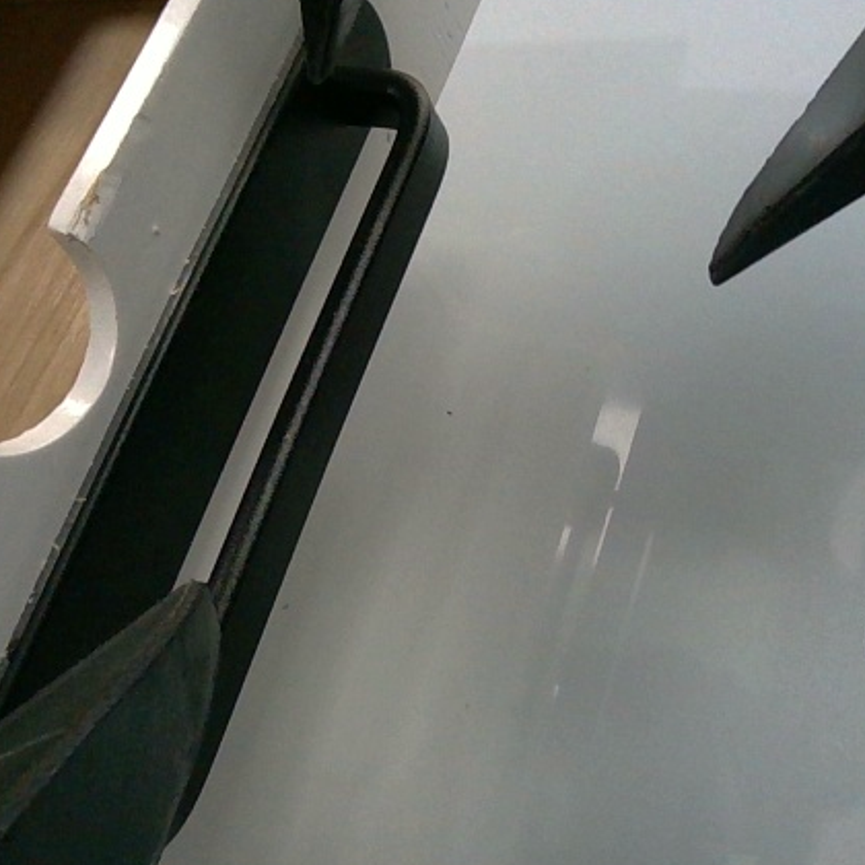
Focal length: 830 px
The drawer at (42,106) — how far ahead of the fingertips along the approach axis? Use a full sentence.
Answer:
For the fingertips to be even with the drawer at (42,106), the arm must advance 22.1 centimeters.
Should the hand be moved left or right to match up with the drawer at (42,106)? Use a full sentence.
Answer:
The drawer at (42,106) is positioned to the gripper's left.
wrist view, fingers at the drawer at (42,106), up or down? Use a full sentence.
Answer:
To face the drawer at (42,106) head-on, the arm should shift in its camera frame up.
